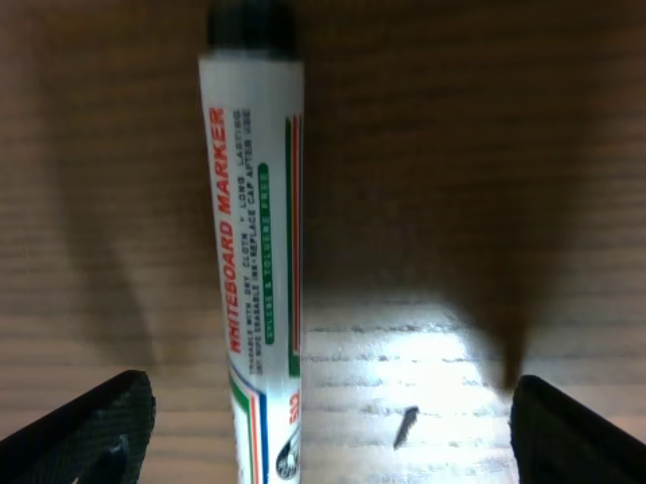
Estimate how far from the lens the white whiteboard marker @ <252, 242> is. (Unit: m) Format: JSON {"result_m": 0.072}
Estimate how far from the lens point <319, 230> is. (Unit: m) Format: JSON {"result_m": 0.086}
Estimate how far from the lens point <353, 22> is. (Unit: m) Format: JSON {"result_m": 0.071}
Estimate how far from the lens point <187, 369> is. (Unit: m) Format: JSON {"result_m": 0.103}
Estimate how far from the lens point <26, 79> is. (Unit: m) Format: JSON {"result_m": 0.079}
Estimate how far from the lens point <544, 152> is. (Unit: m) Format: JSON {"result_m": 0.077}
